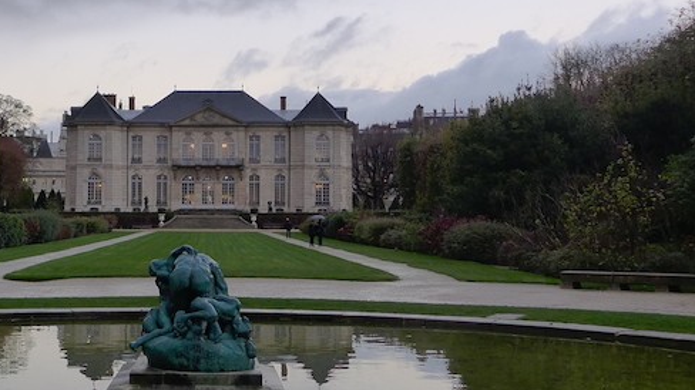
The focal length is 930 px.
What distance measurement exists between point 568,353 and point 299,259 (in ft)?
47.2

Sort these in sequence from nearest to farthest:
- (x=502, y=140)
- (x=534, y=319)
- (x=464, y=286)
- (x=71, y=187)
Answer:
(x=534, y=319)
(x=464, y=286)
(x=502, y=140)
(x=71, y=187)

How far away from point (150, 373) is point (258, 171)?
67503mm

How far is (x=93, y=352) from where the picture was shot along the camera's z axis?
8.53 metres

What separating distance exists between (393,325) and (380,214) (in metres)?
32.9

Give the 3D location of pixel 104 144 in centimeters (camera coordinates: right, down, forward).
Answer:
(-1886, -392, 7095)

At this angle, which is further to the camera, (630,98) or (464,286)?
(630,98)

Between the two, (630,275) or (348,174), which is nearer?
(630,275)

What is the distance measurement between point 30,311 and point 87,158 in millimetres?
62484

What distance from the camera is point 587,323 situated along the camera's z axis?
10.9 meters

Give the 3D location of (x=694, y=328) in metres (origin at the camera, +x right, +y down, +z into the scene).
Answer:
(3.63, 1.41, 10.73)

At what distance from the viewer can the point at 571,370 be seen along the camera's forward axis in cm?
823

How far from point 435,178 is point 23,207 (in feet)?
125

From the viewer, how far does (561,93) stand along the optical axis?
2825 cm

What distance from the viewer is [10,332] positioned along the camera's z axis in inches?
386

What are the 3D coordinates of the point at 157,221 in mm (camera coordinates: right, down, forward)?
(-12065, 1702, 58506)

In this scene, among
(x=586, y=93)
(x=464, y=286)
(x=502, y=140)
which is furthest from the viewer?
(x=586, y=93)

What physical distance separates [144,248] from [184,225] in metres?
28.0

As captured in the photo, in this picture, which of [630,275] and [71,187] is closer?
[630,275]

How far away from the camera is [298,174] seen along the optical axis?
2873 inches

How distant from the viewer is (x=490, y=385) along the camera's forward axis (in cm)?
749

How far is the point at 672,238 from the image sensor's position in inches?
778

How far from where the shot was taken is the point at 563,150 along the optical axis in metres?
26.7
